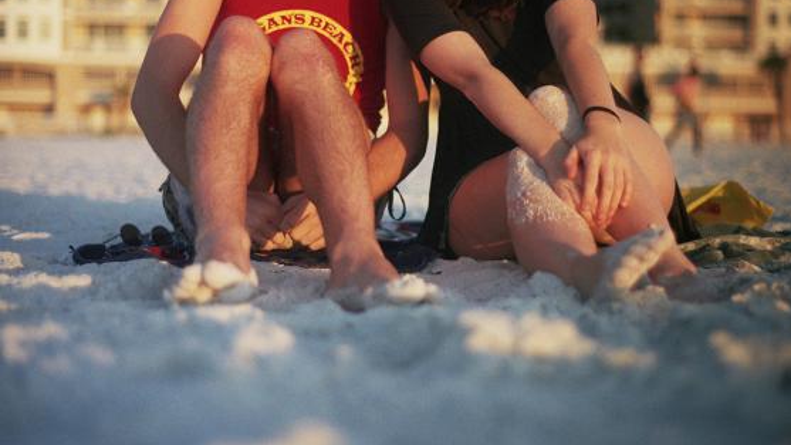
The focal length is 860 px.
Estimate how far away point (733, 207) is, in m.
3.443
